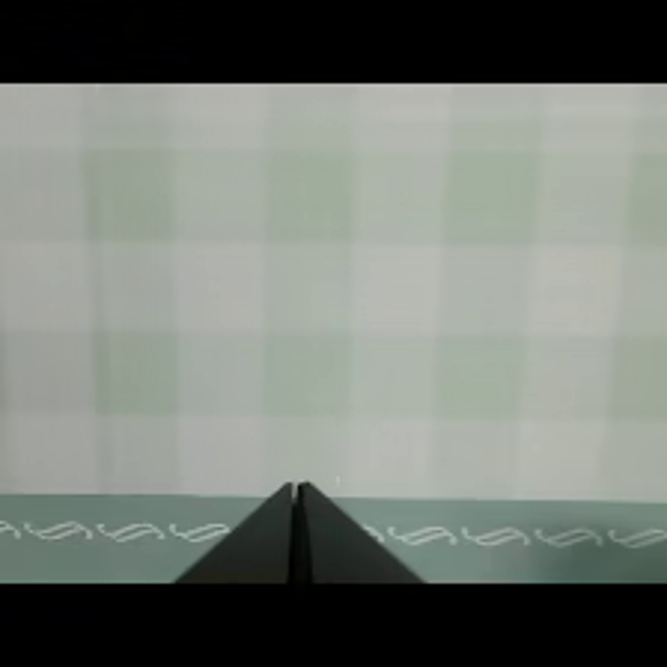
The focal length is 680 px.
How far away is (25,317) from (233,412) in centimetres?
10.9

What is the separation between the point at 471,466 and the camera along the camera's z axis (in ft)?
1.117

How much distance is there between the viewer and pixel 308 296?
1.063 feet

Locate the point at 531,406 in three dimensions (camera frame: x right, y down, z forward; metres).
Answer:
(0.118, 0.018, 0.334)

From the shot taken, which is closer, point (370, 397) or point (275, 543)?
point (275, 543)

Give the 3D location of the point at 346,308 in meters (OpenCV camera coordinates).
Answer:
(0.027, -0.030, 0.325)

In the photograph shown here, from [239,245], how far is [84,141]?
83mm

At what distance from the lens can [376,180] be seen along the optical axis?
0.313 m

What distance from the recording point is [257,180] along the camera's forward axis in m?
0.313

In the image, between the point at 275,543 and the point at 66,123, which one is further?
the point at 66,123

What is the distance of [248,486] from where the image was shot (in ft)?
1.123

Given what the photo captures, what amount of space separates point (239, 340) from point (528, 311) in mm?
138

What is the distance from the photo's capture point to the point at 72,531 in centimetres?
34.5

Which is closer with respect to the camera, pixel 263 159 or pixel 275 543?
pixel 275 543

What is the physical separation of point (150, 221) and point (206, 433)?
10.5cm

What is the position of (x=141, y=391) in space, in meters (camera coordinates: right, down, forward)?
(-0.072, 0.010, 0.333)

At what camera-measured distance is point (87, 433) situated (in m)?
0.337

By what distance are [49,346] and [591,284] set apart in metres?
0.260

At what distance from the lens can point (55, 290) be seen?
1.061ft

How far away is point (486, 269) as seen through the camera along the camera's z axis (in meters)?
0.321

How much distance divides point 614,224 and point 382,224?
0.354 ft
